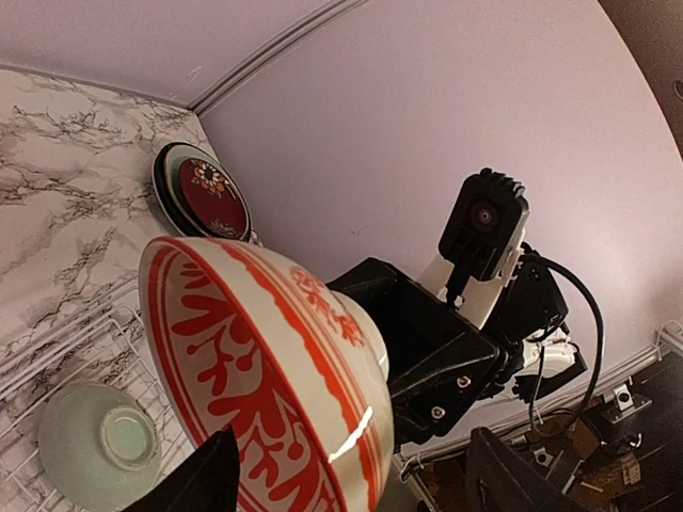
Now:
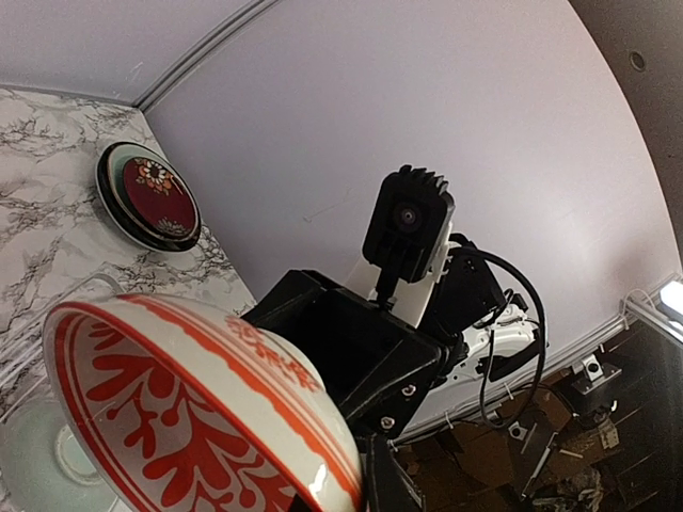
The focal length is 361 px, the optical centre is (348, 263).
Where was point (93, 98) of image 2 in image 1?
[150, 98]
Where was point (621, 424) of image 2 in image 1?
[644, 459]
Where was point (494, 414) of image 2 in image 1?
[523, 437]
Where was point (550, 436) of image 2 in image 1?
[576, 464]
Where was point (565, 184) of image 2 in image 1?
[607, 211]
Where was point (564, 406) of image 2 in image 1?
[592, 434]
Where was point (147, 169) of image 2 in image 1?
[202, 170]
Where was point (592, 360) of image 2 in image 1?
[624, 389]
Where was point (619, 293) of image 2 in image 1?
[654, 324]
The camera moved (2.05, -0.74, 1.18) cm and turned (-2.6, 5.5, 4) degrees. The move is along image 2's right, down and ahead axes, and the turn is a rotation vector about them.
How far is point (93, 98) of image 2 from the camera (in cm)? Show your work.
Match in image 1: (150, 98)
Lens distortion: too large to triangulate
Depth ≈ 52.0 cm
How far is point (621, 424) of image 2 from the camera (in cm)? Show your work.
Match in image 1: (644, 459)
Lens distortion: too large to triangulate
Depth ≈ 227.3 cm
